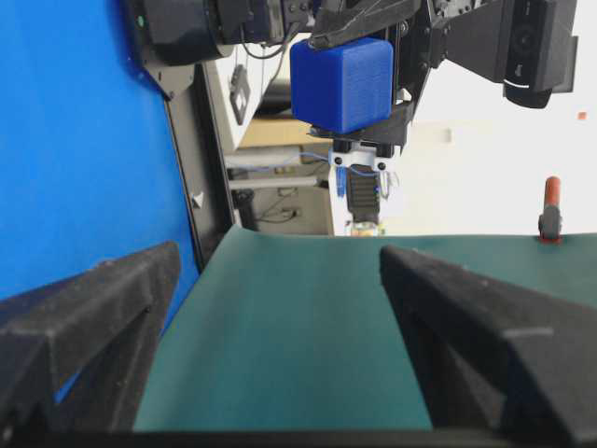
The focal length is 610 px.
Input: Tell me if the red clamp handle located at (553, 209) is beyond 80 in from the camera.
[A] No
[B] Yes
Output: [A] No
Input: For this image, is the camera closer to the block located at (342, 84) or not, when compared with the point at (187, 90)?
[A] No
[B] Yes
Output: [B] Yes
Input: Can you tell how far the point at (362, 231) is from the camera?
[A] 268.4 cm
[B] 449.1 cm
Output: [A] 268.4 cm
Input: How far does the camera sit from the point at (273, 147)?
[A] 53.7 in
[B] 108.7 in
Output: [B] 108.7 in
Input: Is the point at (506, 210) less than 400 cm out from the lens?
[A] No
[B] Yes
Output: [B] Yes
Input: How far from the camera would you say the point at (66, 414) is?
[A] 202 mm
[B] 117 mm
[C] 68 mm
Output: [B] 117 mm
